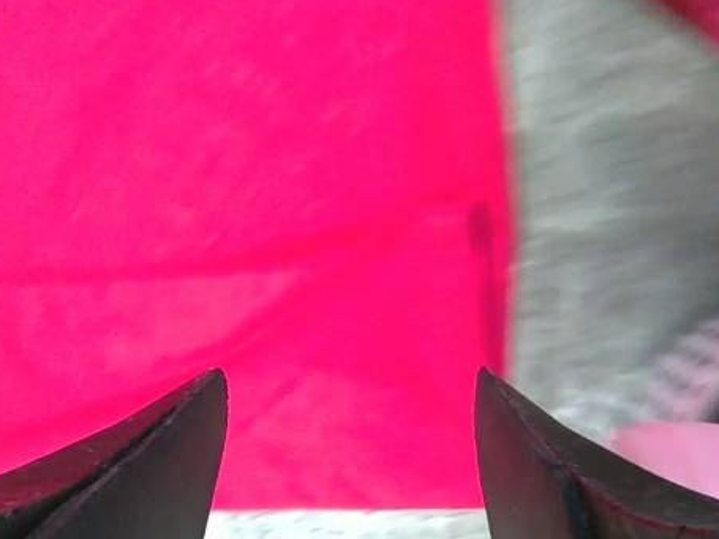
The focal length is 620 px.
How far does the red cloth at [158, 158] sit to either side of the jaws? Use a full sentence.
Relative to the jaws, the side-to-side position of the red cloth at [158, 158] is 0.08 metres left.
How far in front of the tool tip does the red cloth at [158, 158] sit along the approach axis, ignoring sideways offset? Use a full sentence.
The axial distance from the jaws to the red cloth at [158, 158] is 0.12 metres.
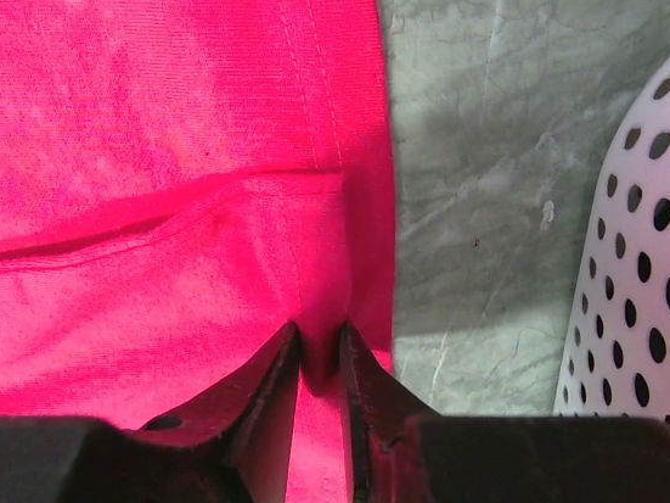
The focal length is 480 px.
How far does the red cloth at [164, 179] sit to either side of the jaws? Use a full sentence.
Relative to the jaws, the side-to-side position of the red cloth at [164, 179] is 0.04 metres left.
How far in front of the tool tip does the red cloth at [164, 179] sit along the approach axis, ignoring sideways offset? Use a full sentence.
The axial distance from the jaws to the red cloth at [164, 179] is 0.02 metres.
